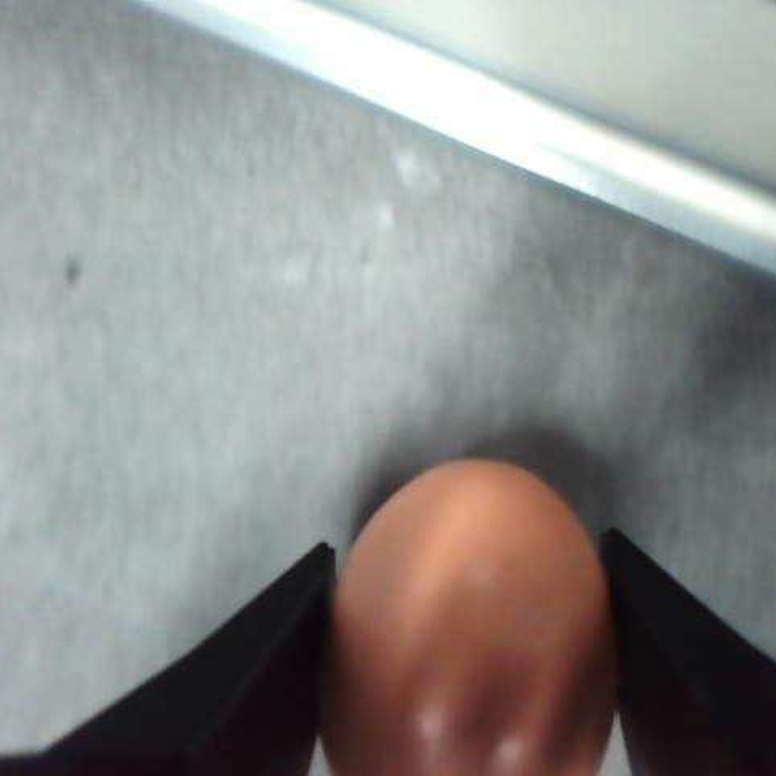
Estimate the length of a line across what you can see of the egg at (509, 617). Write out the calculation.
Actual size ≈ 3.7 cm
Edges: (332, 617), (610, 617)
Size in pixels = 610 - 332 = 278 px
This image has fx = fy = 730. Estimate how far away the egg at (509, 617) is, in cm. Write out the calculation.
Distance from the camera = focal length * actual size / size in pixels = 730 * 3.7 / 278 = 9.7 cm
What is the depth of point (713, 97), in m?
0.107
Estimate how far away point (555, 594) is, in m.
0.094
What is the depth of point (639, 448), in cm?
13.0
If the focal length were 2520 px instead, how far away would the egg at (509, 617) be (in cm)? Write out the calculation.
Distance from the camera = focal length * actual size / size in pixels = 2520 * 3.7 / 278 = 33.5 cm
